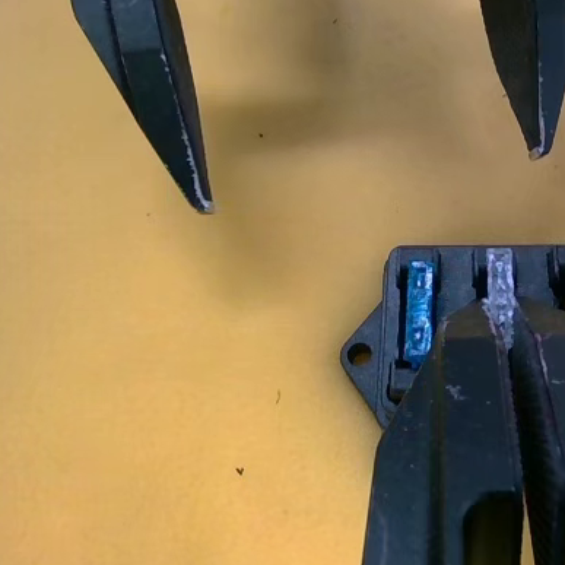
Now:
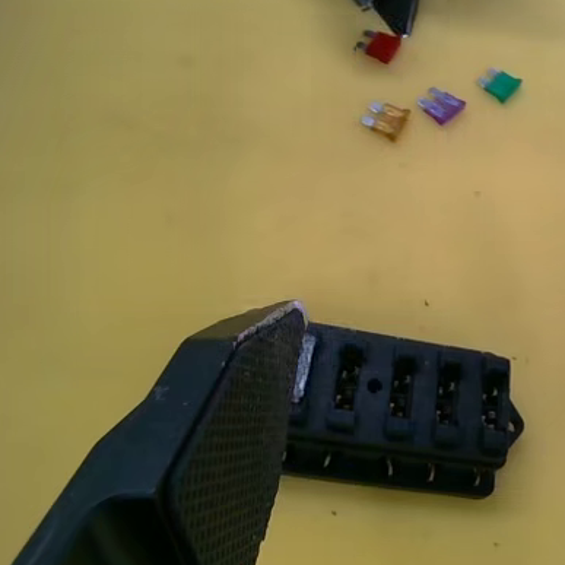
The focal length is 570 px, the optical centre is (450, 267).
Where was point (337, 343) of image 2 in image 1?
[543, 266]
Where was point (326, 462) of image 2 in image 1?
hidden
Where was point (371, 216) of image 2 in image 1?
hidden
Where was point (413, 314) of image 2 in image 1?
out of view
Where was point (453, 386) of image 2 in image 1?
out of view
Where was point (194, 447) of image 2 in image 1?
on the gripper
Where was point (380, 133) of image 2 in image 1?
out of view
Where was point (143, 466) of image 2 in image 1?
on the gripper
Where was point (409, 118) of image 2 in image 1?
out of view
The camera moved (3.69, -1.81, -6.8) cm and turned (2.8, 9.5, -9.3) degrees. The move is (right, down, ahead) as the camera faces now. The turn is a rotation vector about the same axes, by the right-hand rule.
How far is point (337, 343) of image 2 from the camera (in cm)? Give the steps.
In image 1: (543, 266)
Lens distortion: small
Without the rotation = (543, 266) rotated by (-2.8, -9.5, 9.3) degrees = (445, 301)
Parallax in x = 445 - 337 = 108 px
Pixels from centre = 445 - 450 = -5 px
Depth = (focal length · move right - pixels from centre · move ahead) / parallax = (570 · 3.69 - (-5) · (-6.8)) / 108 = (2103.3 - 34) / 108 = 2069.3 / 108 = 19.2 cm
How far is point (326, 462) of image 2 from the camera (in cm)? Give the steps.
In image 1: hidden, so can't triangulate
Estimated depth ≈ 17.9 cm
